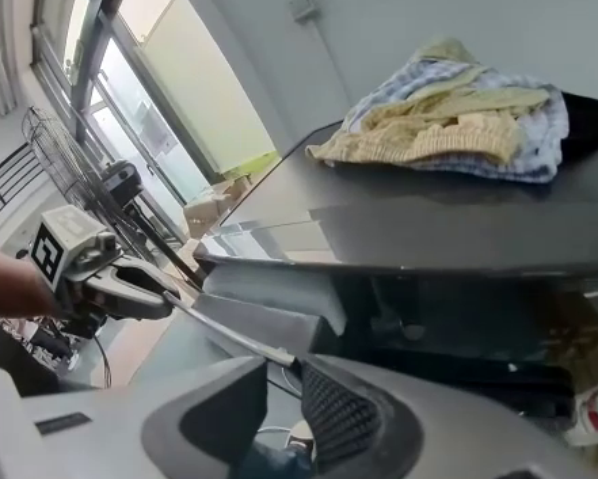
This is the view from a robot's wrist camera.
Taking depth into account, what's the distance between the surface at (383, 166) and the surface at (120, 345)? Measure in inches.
116 in
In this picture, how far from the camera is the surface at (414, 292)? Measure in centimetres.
10 cm
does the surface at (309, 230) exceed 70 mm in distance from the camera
Yes
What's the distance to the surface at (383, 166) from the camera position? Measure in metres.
0.19 m
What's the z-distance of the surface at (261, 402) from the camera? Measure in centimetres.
8 cm
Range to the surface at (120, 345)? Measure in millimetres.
1703 mm
